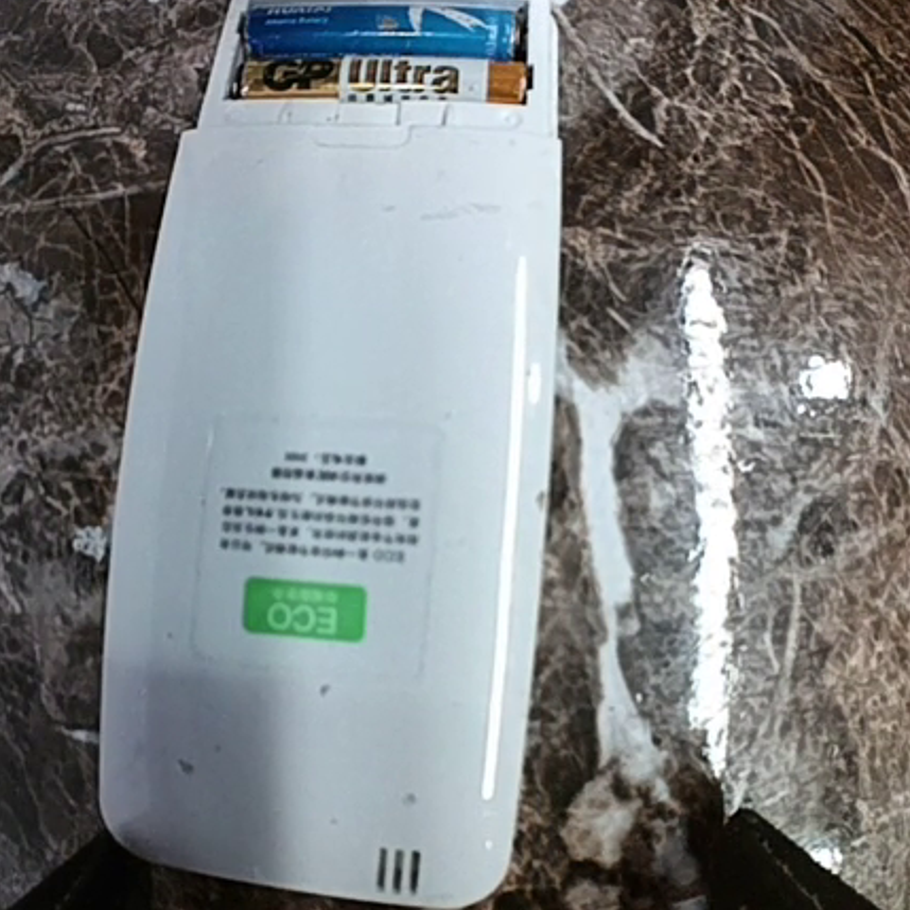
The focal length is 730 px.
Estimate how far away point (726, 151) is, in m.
0.105
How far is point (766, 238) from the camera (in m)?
0.103
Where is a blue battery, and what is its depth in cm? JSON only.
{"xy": [281, 30], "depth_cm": 9.7}
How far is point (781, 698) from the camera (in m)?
0.097
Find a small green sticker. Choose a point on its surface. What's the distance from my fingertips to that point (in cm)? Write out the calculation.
Where the fingertips would meet: at (434, 865), depth ≈ 9.2 cm
Small green sticker: at (281, 605), depth ≈ 8.4 cm
Ahead = object depth - fingertip depth = 8.4 - 9.2 = -0.8 cm
Right of the fingertips ≈ -1.9 cm
Down from the fingertips ≈ -3.9 cm
Straight-line distance = sqrt(ahead^2 + right^2 + down^2) = sqrt((-0.8)^2 + (-1.9)^2 + (-3.9)^2) = 4.4 cm
